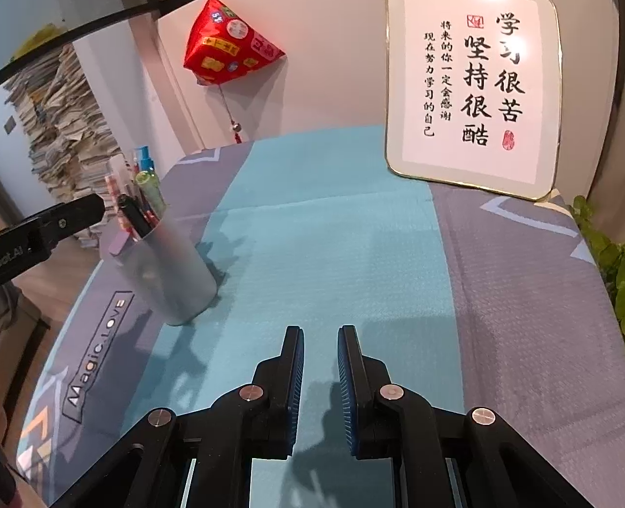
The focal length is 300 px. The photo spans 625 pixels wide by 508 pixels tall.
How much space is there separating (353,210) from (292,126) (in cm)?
45.5

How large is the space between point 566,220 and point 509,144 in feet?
0.32

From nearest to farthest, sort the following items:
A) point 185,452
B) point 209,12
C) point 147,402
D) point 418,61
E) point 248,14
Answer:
point 185,452, point 147,402, point 418,61, point 209,12, point 248,14

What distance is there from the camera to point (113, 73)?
20.96 inches

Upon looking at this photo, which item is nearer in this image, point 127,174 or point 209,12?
point 127,174

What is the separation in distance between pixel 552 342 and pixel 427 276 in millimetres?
115

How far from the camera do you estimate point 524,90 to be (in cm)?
21.1

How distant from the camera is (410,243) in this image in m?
0.25

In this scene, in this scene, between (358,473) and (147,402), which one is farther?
(147,402)

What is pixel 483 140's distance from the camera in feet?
0.84

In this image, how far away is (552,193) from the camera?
0.25 m

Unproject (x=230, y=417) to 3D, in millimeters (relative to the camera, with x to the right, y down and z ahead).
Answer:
(-21, 41, 66)

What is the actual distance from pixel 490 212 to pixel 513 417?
19.3cm

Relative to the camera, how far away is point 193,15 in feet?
1.54

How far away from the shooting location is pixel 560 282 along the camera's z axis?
0.610 ft

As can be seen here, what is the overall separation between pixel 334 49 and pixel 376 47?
0.09m

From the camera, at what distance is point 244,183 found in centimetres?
38.8

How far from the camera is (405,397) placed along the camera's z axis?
74 mm

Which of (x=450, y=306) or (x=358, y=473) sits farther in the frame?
(x=450, y=306)

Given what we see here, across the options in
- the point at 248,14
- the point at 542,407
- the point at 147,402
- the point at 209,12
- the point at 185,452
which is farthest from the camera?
the point at 248,14

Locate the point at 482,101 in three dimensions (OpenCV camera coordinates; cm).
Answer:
(17.0, -15.6, 24.1)

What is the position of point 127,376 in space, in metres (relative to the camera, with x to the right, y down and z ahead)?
(-0.168, 0.110, 0.220)

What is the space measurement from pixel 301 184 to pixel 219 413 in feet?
1.03
